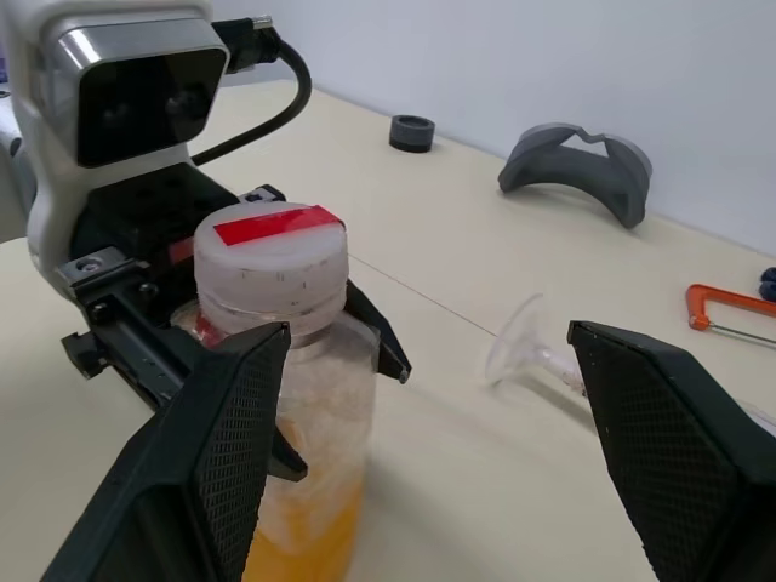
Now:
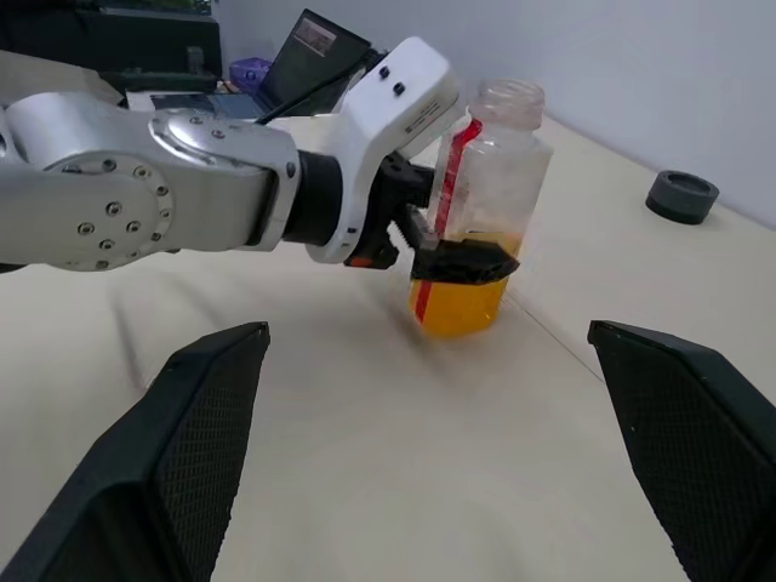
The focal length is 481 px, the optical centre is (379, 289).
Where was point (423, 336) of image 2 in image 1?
hidden
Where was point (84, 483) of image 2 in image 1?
on the gripper
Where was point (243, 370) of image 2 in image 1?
on the gripper
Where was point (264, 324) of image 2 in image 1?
on the gripper
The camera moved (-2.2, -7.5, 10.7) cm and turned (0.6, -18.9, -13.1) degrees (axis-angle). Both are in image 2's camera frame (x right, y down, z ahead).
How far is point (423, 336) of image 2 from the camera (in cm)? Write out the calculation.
In image 1: hidden, so can't triangulate
Estimated depth ≈ 32.7 cm
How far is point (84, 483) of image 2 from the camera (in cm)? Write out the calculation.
In image 1: it moves with the camera, so can't triangulate
Estimated depth ≈ 5.6 cm
